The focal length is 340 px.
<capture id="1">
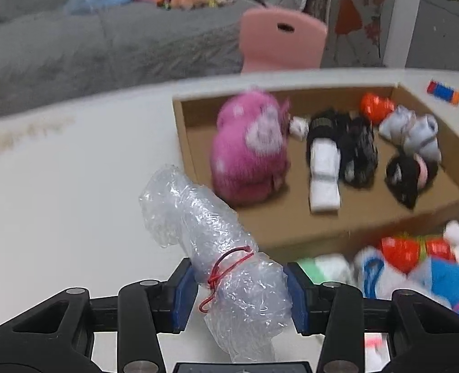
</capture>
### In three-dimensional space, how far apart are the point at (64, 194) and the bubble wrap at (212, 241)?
Around 267 mm.

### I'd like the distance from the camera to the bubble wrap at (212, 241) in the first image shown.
Around 136 mm.

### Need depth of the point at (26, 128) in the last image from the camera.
Around 436 mm.

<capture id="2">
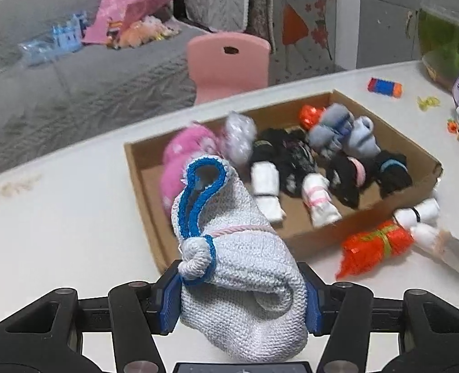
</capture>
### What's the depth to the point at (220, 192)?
Around 147 mm.

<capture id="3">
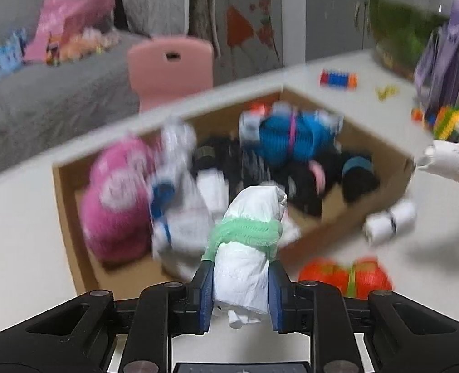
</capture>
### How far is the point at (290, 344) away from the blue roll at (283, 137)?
Around 186 mm.

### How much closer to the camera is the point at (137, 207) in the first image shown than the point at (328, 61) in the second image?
1339 mm.

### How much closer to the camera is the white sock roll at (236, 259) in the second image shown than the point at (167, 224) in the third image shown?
128 mm.

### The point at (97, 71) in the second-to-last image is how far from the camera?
Around 1063 mm.

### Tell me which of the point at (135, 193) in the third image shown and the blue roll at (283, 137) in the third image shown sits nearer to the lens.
The point at (135, 193) in the third image shown.

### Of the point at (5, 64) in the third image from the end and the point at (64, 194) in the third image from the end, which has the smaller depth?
The point at (64, 194) in the third image from the end.

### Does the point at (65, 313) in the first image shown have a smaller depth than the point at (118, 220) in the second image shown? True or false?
True.

